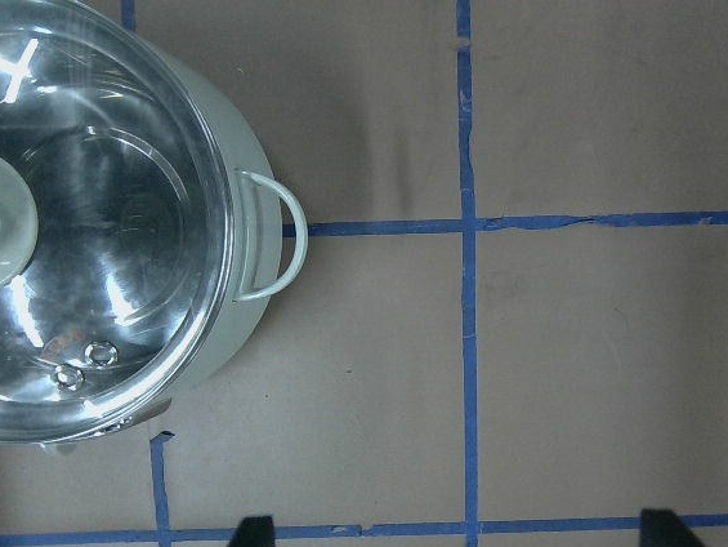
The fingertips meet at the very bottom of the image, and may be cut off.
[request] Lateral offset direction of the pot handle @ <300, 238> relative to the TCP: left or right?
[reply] left
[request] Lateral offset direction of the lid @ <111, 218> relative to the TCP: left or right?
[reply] left
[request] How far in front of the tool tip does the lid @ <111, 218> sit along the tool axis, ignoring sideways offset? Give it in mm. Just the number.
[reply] 264
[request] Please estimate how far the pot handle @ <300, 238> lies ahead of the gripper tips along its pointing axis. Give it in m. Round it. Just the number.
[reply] 0.18
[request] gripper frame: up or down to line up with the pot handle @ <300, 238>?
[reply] up
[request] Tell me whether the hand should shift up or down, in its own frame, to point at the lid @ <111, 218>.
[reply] up
